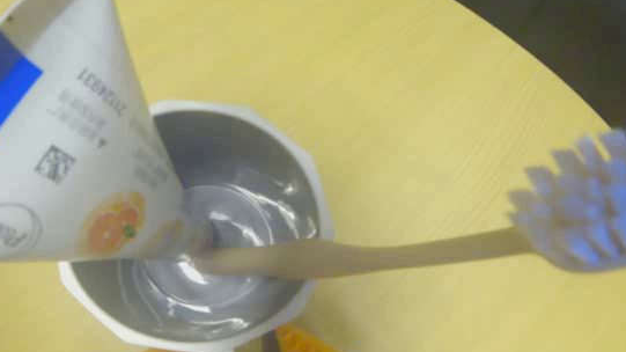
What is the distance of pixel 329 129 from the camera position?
0.894ft

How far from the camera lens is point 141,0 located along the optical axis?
314 millimetres

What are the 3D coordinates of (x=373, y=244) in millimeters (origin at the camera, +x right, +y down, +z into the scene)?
(41, 52, 243)

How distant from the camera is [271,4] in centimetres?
32.2

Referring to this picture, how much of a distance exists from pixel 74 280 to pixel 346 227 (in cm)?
18.5

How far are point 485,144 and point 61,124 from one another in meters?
0.302

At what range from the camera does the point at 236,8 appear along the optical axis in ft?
1.035

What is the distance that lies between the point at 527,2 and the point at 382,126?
29.1 cm

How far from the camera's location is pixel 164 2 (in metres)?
0.313

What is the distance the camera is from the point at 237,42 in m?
0.298

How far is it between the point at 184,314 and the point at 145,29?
29.6 cm

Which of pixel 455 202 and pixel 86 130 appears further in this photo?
pixel 455 202

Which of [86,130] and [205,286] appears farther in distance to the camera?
[205,286]

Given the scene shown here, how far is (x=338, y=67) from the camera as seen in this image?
29.7 cm

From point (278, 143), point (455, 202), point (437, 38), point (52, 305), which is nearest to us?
point (278, 143)

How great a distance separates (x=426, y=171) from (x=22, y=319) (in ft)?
1.024

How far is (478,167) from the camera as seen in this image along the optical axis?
27.5 cm

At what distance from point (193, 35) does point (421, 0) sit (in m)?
0.244

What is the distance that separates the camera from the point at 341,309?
0.222m

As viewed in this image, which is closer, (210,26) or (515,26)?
(210,26)

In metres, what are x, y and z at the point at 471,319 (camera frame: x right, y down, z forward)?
(0.116, 0.113, 0.228)

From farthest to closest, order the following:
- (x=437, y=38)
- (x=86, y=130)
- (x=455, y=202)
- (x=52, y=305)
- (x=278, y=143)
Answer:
(x=437, y=38), (x=455, y=202), (x=52, y=305), (x=278, y=143), (x=86, y=130)

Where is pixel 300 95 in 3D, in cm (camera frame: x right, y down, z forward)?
(-0.9, -7.0, 28.1)
